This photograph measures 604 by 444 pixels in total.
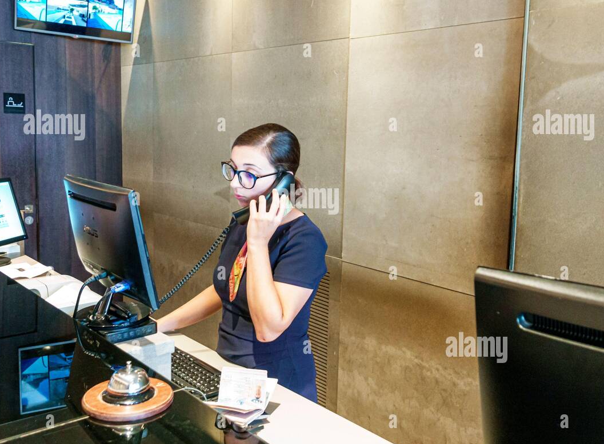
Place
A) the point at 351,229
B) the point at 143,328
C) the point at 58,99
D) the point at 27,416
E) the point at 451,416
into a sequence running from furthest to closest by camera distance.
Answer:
the point at 58,99 > the point at 351,229 > the point at 451,416 > the point at 143,328 > the point at 27,416

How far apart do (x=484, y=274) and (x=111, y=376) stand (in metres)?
0.71

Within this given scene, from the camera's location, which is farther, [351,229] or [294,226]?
[351,229]

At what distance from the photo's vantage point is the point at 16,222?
354 centimetres

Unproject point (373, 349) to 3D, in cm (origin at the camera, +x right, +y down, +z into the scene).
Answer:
(40, 71, 314)

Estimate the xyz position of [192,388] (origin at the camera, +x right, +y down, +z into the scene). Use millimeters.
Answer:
(-319, 487, 1662)

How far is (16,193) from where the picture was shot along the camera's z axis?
5190mm

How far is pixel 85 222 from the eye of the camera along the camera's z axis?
2014 mm

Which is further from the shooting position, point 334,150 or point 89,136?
point 89,136

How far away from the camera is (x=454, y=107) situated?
268 cm

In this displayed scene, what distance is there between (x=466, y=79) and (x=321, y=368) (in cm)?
190

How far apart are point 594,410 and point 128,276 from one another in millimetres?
1465

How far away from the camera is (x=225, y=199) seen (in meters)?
4.25

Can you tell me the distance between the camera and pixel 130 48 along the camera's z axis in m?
5.47

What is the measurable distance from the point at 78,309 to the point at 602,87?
2.29 meters

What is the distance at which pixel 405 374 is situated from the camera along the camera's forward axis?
2.97 meters

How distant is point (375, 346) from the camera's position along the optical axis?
3.13 metres

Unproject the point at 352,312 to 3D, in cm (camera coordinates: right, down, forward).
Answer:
(29, 52, 327)

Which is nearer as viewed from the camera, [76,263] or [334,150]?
[334,150]

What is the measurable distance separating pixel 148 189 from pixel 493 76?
3.61 metres

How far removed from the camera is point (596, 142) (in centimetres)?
215

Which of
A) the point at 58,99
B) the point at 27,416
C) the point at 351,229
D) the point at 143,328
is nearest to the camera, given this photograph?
the point at 27,416

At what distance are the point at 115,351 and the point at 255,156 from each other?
959mm
